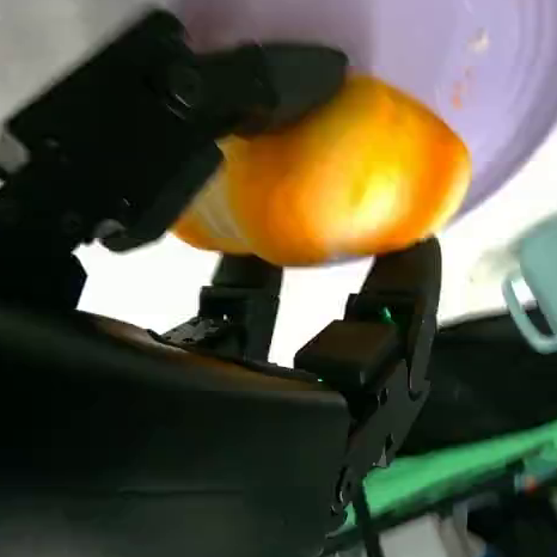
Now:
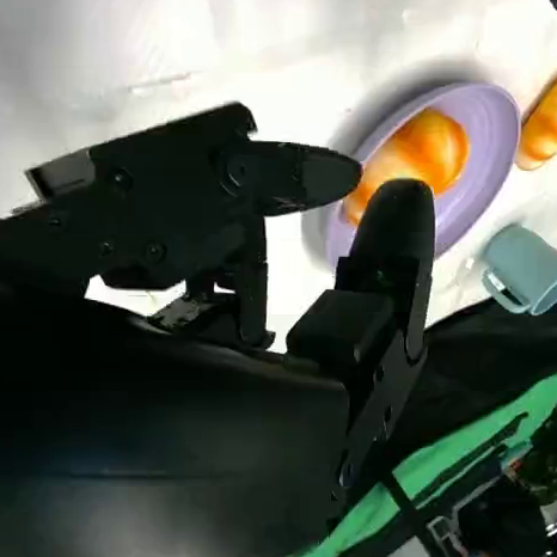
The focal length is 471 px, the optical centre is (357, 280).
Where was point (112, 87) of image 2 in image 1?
out of view
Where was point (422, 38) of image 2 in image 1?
out of view
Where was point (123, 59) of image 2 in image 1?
out of view
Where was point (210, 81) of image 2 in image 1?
out of view
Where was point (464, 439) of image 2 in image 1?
[461, 459]
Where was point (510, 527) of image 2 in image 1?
[519, 528]
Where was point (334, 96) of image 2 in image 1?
out of view
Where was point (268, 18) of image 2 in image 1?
out of view
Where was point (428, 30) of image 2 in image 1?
out of view
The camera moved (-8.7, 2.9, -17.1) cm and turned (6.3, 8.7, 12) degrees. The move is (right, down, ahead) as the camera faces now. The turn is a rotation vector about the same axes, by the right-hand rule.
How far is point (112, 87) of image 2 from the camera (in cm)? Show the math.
Match in image 1: out of view, so can't triangulate
Estimated depth ≈ 20.9 cm
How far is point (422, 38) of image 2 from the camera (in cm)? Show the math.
Match in image 1: out of view, so can't triangulate
Estimated depth ≈ 29.3 cm
